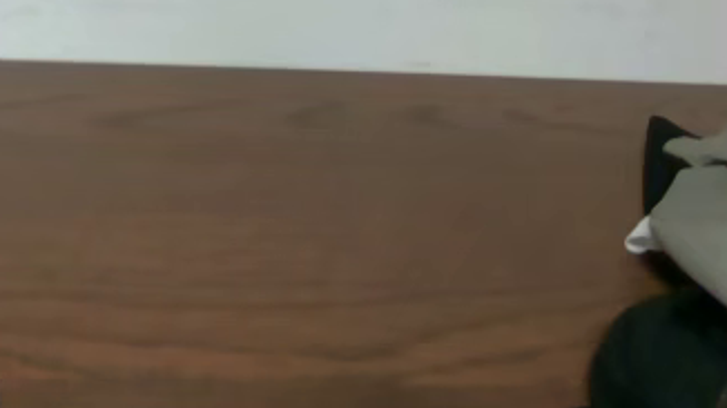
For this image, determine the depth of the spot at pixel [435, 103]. 0.555m.
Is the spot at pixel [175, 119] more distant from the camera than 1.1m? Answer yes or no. No.
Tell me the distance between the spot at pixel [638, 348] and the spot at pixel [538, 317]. The distance is about 0.054m.
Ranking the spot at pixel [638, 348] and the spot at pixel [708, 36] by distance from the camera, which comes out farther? The spot at pixel [708, 36] is further away.
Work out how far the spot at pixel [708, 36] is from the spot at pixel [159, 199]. 0.453m
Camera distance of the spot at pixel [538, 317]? Roughly 0.363m from the viewpoint.
